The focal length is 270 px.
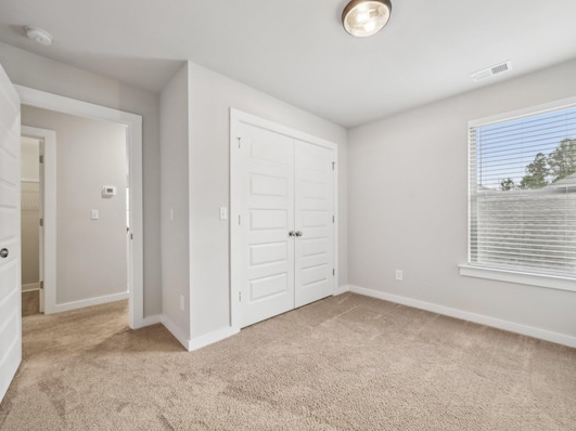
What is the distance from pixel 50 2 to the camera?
1.74 metres

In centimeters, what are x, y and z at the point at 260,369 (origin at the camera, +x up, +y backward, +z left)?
(-115, -200, 20)

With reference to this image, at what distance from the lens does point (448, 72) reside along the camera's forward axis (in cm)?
244

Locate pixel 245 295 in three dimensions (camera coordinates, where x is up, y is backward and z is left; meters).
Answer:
(-0.81, -2.75, 0.42)

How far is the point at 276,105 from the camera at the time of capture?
3.06 m

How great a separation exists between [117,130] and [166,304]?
2504mm

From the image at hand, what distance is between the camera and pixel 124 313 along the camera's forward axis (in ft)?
10.5

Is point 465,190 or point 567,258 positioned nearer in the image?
point 567,258

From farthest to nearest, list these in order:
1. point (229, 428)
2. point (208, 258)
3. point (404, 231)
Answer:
point (404, 231), point (208, 258), point (229, 428)

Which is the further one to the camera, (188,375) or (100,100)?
(100,100)

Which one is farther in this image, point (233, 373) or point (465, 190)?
point (465, 190)

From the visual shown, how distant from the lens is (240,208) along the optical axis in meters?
2.70

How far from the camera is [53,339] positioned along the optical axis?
8.33 ft

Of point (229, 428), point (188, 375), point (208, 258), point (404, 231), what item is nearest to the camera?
point (229, 428)

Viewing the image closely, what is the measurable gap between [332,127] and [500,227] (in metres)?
2.36

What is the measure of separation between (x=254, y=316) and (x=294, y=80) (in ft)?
8.04

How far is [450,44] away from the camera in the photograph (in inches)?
80.9

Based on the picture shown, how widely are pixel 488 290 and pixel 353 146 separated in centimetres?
247

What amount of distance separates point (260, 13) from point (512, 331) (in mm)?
3492

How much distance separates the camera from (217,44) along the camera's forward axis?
2.14m

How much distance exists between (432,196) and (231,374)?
2766 millimetres

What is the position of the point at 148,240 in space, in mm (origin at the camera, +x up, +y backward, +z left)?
(-268, -2858, 1453)

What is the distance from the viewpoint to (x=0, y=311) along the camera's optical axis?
171cm
